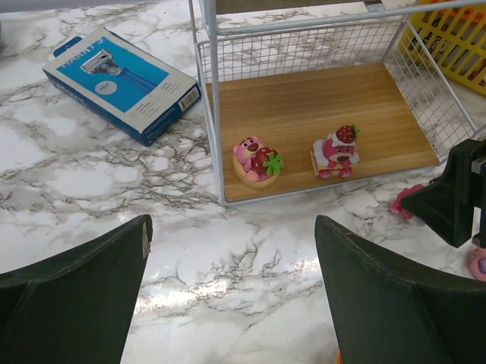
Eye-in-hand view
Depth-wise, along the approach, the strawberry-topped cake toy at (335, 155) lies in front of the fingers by 16.6 cm.
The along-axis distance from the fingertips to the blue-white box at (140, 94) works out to 27.3 cm.
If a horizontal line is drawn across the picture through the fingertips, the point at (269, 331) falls below it.
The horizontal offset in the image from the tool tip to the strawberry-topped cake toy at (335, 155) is 11.1 cm right.
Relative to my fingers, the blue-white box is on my left.
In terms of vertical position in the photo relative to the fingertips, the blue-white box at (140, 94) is further up.
